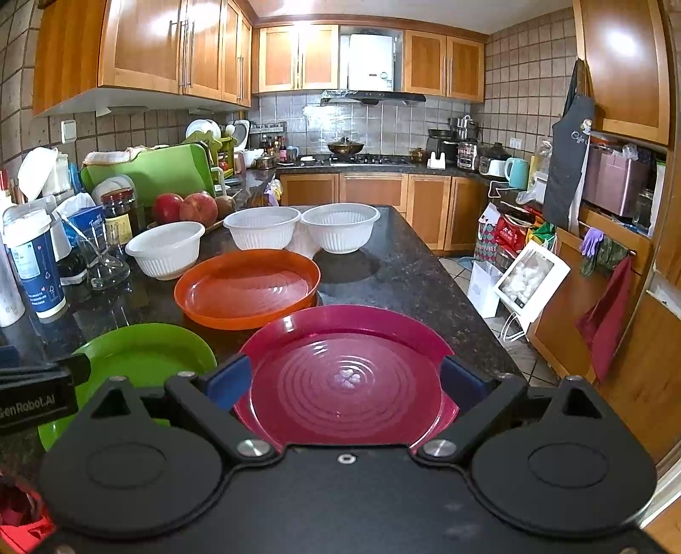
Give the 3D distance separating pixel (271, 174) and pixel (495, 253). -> I'd say 1858 mm.
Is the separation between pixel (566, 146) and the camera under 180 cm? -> Yes.
